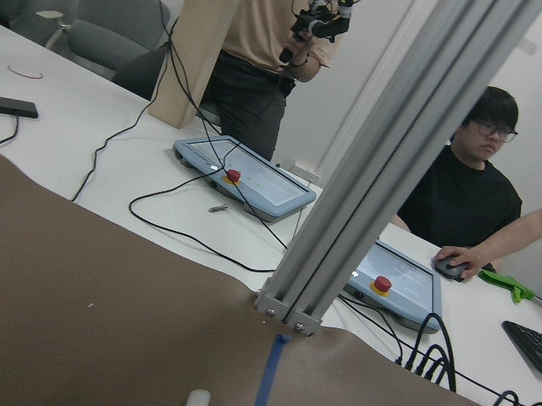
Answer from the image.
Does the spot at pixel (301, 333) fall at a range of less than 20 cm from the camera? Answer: no
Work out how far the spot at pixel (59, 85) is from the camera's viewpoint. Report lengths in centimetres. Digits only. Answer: 93.0
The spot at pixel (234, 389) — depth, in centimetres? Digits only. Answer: 31.5
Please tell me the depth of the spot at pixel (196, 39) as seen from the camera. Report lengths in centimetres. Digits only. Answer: 93.8
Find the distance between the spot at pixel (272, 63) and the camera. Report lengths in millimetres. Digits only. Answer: 1380
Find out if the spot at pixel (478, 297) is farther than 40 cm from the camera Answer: yes
